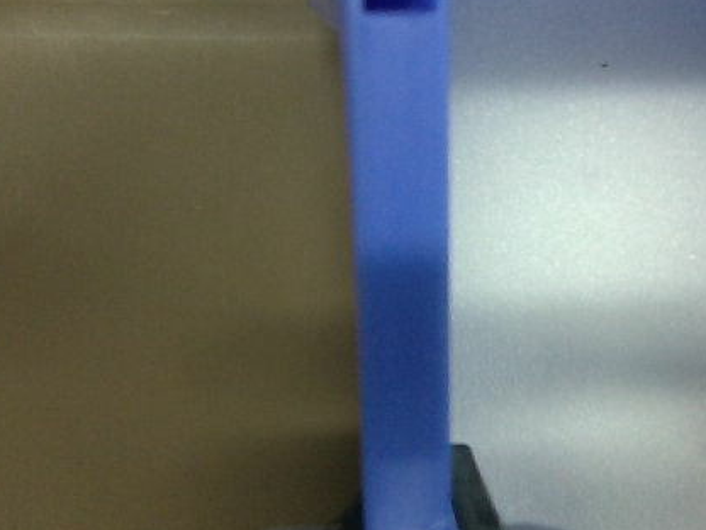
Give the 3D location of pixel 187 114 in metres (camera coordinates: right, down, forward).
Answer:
(-0.053, -0.048, 0.250)

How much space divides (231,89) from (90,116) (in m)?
0.046

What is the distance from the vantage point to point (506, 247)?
241 mm

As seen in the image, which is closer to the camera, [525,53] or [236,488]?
[525,53]

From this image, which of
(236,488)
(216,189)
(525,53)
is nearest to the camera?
(525,53)

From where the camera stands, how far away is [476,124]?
0.231m

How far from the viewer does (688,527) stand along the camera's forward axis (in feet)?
0.864

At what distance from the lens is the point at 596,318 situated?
0.247m

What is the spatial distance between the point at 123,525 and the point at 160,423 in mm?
44

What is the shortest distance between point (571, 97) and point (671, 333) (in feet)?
0.268

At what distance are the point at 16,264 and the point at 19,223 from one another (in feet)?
0.046

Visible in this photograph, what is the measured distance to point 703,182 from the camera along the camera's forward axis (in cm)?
23.6

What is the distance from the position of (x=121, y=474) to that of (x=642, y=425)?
0.180 meters

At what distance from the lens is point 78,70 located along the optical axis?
0.804ft

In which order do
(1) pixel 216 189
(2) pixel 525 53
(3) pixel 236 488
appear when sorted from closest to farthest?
1. (2) pixel 525 53
2. (1) pixel 216 189
3. (3) pixel 236 488

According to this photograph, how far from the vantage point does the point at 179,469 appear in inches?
11.32

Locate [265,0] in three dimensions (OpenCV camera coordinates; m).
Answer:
(-0.027, -0.082, 0.240)

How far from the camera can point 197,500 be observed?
292 mm

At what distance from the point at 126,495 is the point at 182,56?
15.7cm

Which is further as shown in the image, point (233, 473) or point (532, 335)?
point (233, 473)

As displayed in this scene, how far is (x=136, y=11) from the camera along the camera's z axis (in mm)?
240

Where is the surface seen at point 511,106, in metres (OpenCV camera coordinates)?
(0.047, -0.047, 0.230)
